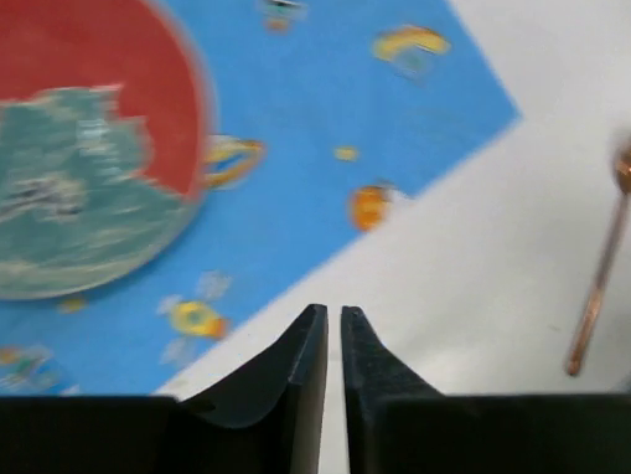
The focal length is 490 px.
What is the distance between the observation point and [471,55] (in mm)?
372

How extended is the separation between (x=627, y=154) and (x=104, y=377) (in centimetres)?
42.7

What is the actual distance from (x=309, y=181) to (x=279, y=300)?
8.7 cm

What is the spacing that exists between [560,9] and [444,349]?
289 millimetres

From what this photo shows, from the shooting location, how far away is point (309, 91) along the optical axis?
35.5 centimetres

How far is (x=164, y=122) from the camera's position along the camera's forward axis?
331mm

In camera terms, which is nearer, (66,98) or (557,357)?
(66,98)

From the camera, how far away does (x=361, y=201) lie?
35.5 cm

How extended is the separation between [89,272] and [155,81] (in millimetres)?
131

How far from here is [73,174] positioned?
1.075ft

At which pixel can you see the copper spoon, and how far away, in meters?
(608,256), 0.377 meters

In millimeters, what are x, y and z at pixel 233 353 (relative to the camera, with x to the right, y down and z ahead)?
(-56, 81, 338)

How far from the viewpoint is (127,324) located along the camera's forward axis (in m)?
0.33

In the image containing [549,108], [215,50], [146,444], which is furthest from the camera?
[549,108]

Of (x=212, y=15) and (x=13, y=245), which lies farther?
(x=212, y=15)

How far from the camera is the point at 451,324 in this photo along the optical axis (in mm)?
359

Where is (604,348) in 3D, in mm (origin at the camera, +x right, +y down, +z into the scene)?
(236, 90, 373)

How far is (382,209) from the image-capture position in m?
0.36
